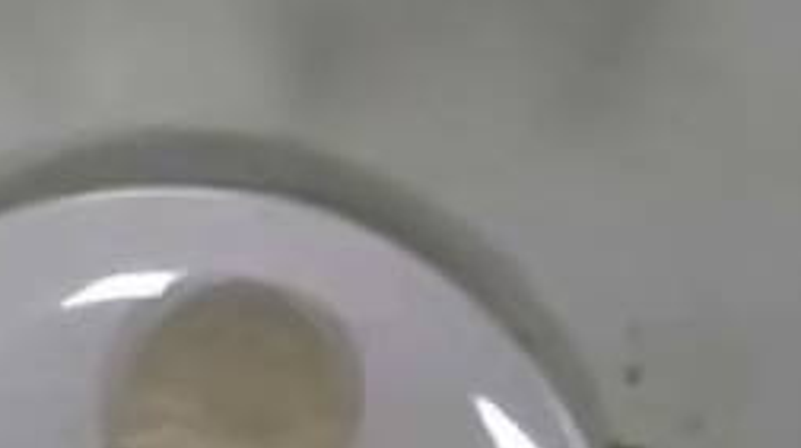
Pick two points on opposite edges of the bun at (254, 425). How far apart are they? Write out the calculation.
True size ≈ 8.1 cm
Edge pixels: (109, 425), (357, 425)
Size in the image = 357 − 109 = 248 px
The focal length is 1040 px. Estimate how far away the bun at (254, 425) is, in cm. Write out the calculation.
Depth = focal length × true size / size in the image = 1040 × 8.1 / 248 = 34.0 cm
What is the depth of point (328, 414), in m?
0.345
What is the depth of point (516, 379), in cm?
33.7
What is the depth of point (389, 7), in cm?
37.4
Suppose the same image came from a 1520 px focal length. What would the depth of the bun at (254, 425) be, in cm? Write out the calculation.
Depth = focal length × true size / size in the image = 1520 × 8.1 / 248 = 49.6 cm
